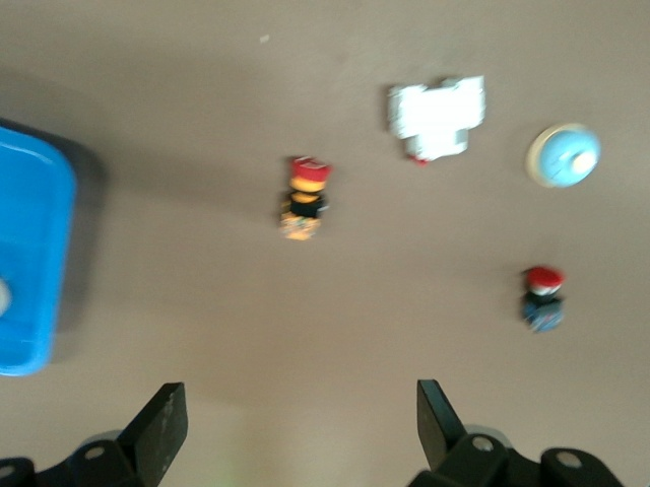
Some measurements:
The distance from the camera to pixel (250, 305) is 45.5 centimetres.
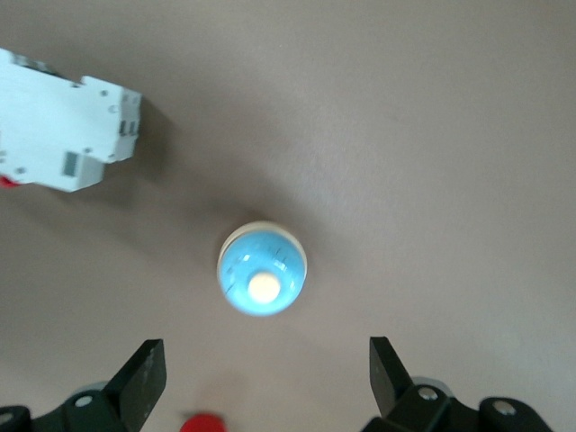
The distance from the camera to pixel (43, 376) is 26.1 centimetres.
